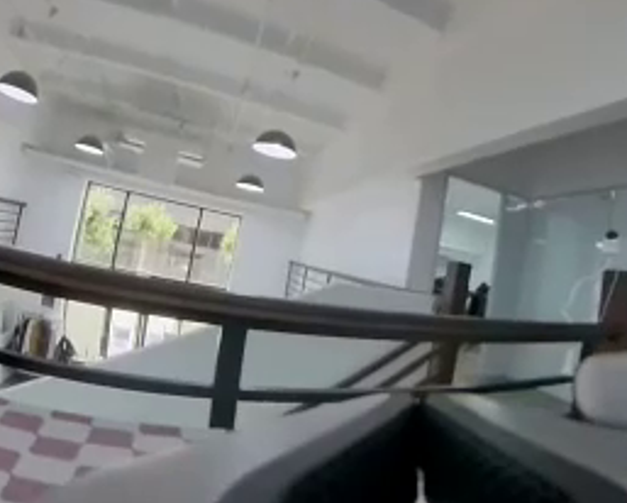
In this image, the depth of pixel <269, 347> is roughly 2.3 meters.
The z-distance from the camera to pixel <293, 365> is 2.4 meters.
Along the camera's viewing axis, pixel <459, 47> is 2.8 meters out.
